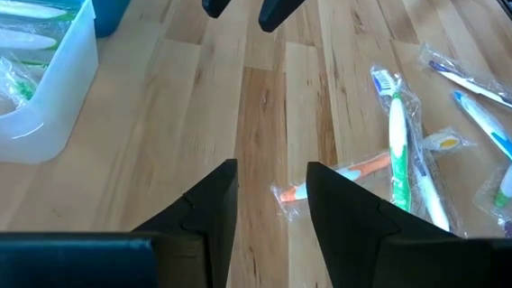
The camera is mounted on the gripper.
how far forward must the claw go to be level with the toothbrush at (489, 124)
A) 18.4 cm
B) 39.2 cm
A
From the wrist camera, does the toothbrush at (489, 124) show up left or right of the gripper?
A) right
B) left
A
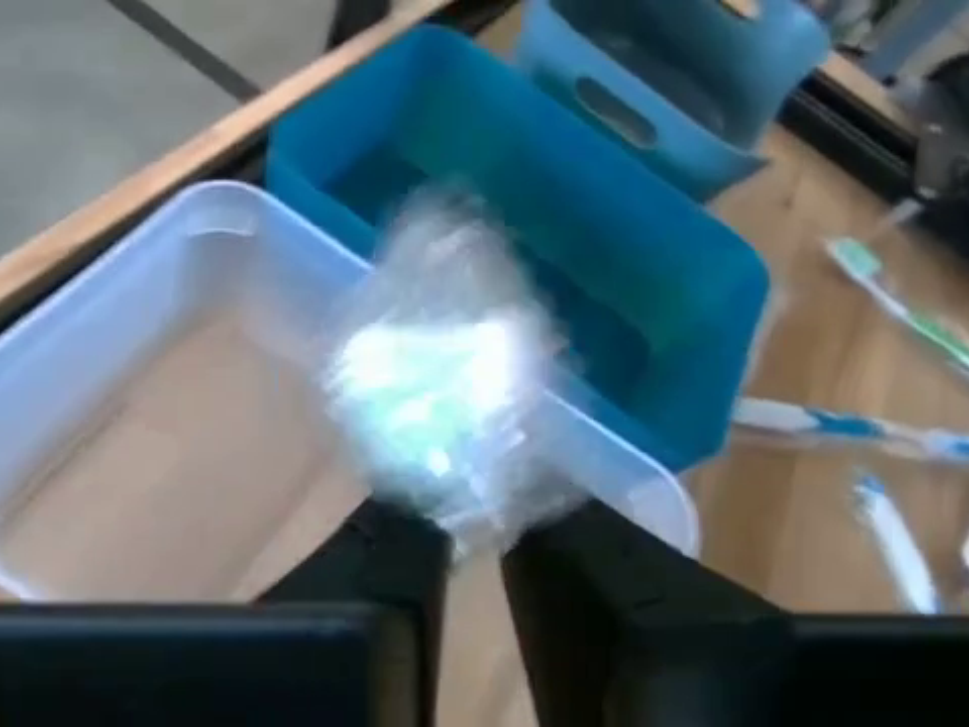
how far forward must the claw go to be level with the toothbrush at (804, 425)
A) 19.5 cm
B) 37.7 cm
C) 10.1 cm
A
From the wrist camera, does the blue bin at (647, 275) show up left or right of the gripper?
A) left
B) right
B
